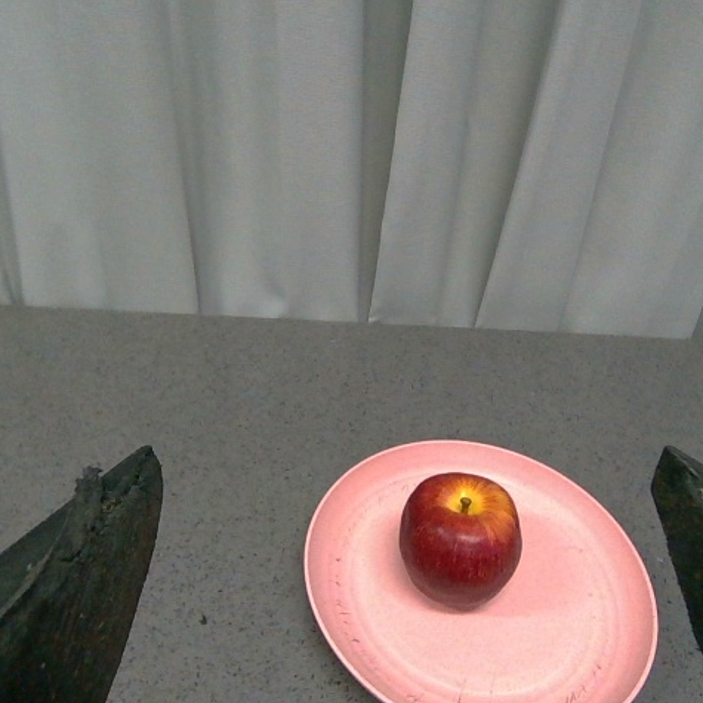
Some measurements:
The side offset from the fingertips to the apple at (x=461, y=535) works out to 5.8 cm right.
In gripper coordinates, the offset from the fingertips to the plate at (x=566, y=637) is 12.9 cm right, 27.2 cm down and 15.4 cm forward.
The axial distance from the jaws to the apple at (x=461, y=535) is 17.1 cm.
